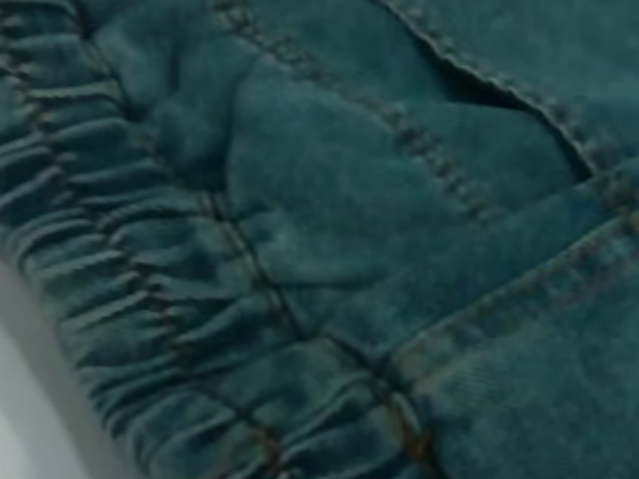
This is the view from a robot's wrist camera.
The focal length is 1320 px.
What depth does the camera see the spot at pixel (518, 425) at? (in cm) A rough figure will do. Number only.
24
Give the 3D distance separating the spot at pixel (83, 120) and the spot at pixel (434, 430). (in cm) A rough figure will do. Number only.
10
i need the depth for the spot at pixel (83, 120)
(in cm) A rough figure will do. Number only.
27
Need the farther of the spot at pixel (213, 154) and the spot at pixel (14, 471) from the camera.
spot at pixel (213, 154)
How far does the spot at pixel (70, 100) lie from the point of view of this shot? (in cm) A rough figure will do. Number only.
27
Has the spot at pixel (33, 191) got more than 50 cm of space between it and the camera? (yes/no)
No.
From the spot at pixel (14, 471), how far is the spot at pixel (518, 425)? (in cm) A rough figure will do. Number only.
9
